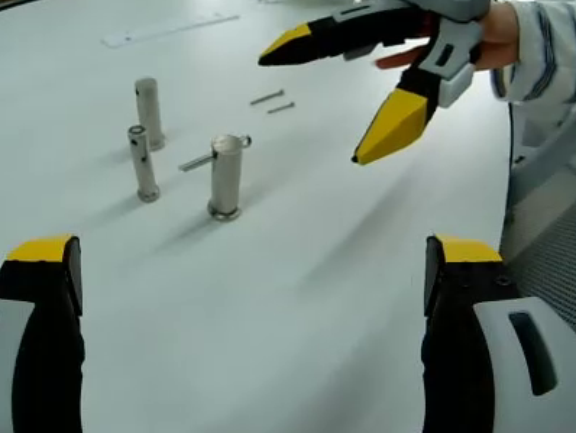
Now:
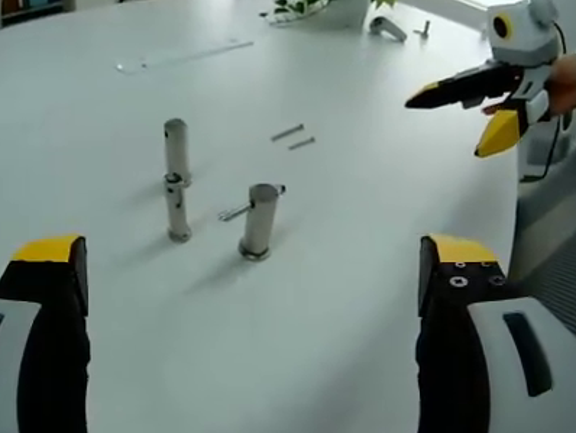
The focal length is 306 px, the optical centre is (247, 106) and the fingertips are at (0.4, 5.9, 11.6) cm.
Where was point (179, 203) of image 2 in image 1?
[145, 156]
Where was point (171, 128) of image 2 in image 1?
[142, 85]
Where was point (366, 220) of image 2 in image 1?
[345, 183]
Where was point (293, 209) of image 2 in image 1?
[266, 169]
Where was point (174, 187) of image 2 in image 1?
[138, 138]
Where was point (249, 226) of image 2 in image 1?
[215, 182]
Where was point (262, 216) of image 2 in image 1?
[228, 171]
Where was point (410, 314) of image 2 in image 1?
[394, 282]
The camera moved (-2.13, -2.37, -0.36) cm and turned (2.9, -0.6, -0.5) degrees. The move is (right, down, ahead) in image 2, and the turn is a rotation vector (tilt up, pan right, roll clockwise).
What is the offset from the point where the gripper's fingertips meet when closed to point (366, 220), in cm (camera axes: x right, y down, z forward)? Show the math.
In image 1: (345, 183)
Lens distortion: too large to triangulate
Depth by eye ≈ 25.4 cm
Right of the camera ≈ 11.1 cm
Down from the camera ≈ 10.6 cm
Offset = (right, down, depth) − fingertips = (11.1, 10.6, 25.4) − (0.4, 5.9, 11.6) = (10.7, 4.7, 13.8) cm
If I closed now, would that point be between the fingertips? no
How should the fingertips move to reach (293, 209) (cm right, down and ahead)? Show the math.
In image 1: (266, 169)
Lens distortion: small
With the camera's turn undone = (266, 169) rotated by (-2.9, 0.6, 0.5) degrees = (269, 186)
Disparity in x = 269 − 293 = -24 px
Pixels from centre = 269 − 247 = 22 px
Depth = (focal length × move right − pixels from centre × move ahead) / disparity = (306 × (-2.13) − 22 × (-0.36)) / (-24) = (-651.78 − (-7.92)) / (-24) = -643.86 / (-24) = 26.8 cm
Right of the camera ≈ 4.2 cm
Down from the camera ≈ 9.5 cm
Offset = (right, down, depth) − fingertips = (4.2, 9.5, 26.8) − (0.4, 5.9, 11.6) = (3.8, 3.6, 15.2) cm
If I closed now, would that point be between the fingertips? no
